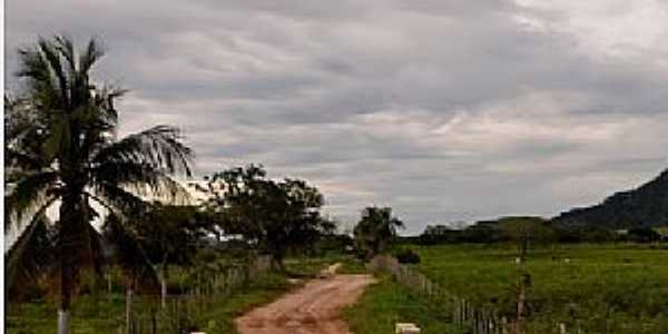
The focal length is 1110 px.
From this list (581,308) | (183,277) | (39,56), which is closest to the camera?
(39,56)

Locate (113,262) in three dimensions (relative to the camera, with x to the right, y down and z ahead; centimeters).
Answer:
(-339, 146, 1709)

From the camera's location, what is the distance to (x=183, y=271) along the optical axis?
47031 mm

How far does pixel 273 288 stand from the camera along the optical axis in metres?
49.9

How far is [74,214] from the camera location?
1589 centimetres

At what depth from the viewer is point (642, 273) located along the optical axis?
54.1m

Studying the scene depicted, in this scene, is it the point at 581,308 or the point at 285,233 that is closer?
the point at 581,308

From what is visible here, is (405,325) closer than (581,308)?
Yes

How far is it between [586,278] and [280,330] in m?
26.0

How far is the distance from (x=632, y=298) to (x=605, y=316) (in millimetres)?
7185

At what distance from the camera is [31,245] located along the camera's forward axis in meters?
15.7

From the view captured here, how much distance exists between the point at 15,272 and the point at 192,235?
21.6 metres

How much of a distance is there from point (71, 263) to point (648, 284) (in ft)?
117

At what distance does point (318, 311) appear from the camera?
3606cm

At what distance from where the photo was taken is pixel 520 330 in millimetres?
28984

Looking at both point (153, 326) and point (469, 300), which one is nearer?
point (153, 326)

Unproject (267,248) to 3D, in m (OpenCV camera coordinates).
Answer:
(-3.75, 4.63, 62.94)

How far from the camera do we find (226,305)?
37.7 meters

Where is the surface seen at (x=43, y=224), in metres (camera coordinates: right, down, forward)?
(-4.14, 0.82, 15.90)

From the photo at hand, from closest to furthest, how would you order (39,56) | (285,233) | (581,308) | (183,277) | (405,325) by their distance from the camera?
(39,56) < (405,325) < (581,308) < (183,277) < (285,233)

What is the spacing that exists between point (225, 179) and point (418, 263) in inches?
1043

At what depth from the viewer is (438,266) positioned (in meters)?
69.3

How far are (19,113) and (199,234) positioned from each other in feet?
80.0
